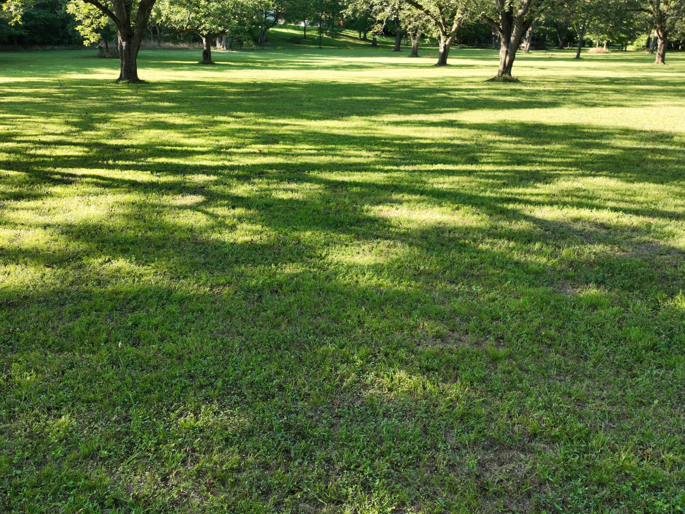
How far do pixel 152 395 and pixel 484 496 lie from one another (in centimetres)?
180

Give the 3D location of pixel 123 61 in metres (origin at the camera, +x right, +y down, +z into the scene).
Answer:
(-8.18, -7.28, 18.61)

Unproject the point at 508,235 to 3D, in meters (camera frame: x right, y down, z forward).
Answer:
(1.68, -0.23, 5.29)

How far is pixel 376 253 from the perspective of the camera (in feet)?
15.7

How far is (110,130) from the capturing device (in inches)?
389

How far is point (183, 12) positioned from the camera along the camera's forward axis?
30.3 meters

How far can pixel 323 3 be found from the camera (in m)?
63.5

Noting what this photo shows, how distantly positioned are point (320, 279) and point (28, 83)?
20.0 meters

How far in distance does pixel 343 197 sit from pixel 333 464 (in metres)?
4.16

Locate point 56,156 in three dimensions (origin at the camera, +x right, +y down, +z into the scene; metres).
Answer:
(-4.49, -1.57, 7.85)

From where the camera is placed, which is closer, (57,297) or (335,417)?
(335,417)

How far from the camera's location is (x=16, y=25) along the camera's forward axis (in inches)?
1538

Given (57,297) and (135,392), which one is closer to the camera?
(135,392)

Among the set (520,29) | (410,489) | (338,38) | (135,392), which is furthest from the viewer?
(338,38)

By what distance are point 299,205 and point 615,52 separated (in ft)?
226

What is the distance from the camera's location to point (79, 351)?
325 cm

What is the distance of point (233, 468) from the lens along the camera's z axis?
2483mm

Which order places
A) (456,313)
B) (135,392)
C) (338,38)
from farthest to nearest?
1. (338,38)
2. (456,313)
3. (135,392)

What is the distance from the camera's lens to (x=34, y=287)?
3.98 meters

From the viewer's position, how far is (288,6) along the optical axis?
59914mm

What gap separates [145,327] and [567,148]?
8135mm

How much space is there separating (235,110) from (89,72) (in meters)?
16.0

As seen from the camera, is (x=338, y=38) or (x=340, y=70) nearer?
(x=340, y=70)
